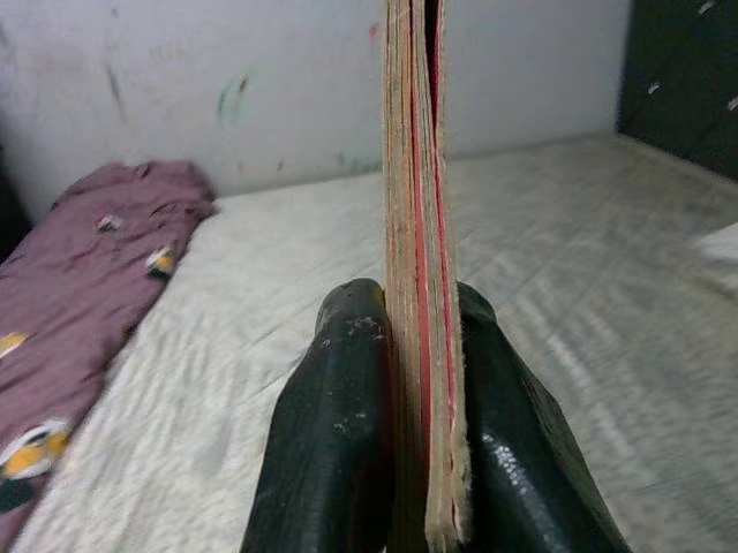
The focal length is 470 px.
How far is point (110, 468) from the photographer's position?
0.585 metres

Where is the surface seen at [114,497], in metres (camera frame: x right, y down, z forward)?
(-0.297, 0.260, 0.546)

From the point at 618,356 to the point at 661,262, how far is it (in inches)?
10.81

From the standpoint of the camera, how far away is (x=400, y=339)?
0.076m

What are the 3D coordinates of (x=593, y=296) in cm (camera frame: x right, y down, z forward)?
(35.3, 3.5, 73.5)

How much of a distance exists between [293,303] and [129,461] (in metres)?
0.353

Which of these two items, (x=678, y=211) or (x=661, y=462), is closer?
(x=661, y=462)

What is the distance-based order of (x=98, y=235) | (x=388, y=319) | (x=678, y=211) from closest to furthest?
(x=388, y=319)
(x=678, y=211)
(x=98, y=235)

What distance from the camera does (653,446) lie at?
0.495m

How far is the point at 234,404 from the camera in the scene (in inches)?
25.39

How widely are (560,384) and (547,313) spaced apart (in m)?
0.150

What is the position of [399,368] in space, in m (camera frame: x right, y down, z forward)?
(0.005, 0.015, 0.075)

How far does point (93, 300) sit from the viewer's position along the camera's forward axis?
0.906 metres

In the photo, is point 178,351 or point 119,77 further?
point 119,77

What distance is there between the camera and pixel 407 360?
0.242 feet

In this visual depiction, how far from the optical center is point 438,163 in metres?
0.077

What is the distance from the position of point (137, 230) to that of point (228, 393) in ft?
2.139

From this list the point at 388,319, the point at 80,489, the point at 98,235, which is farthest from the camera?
the point at 98,235

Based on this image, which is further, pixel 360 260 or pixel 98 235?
pixel 98 235

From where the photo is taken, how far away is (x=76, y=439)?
0.636 m

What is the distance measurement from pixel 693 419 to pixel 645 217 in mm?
527

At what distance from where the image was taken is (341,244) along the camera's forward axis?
1009 millimetres

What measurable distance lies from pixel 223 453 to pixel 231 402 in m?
0.085
